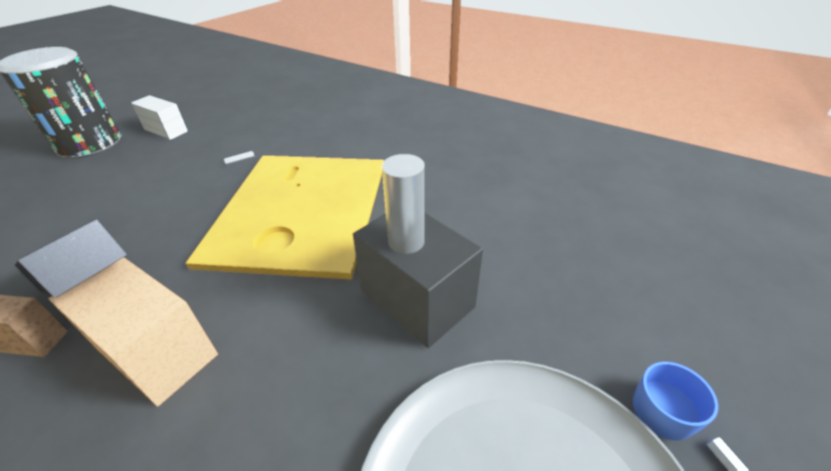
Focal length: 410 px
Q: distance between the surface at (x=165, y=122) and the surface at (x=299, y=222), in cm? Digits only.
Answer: 28.1
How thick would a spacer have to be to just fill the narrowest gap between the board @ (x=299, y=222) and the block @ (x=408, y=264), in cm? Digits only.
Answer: 1.6
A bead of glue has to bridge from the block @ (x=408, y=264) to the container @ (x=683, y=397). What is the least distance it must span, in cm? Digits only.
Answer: 11.8
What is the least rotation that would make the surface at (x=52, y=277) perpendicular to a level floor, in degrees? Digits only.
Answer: 31
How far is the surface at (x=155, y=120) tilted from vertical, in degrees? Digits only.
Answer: 0
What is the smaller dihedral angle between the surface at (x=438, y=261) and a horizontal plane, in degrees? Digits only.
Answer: 0
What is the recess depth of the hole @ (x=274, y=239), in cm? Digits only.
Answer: 0.7
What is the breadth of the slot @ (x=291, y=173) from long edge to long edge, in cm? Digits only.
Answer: 1.1
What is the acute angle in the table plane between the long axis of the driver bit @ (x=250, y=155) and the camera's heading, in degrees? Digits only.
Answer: 59
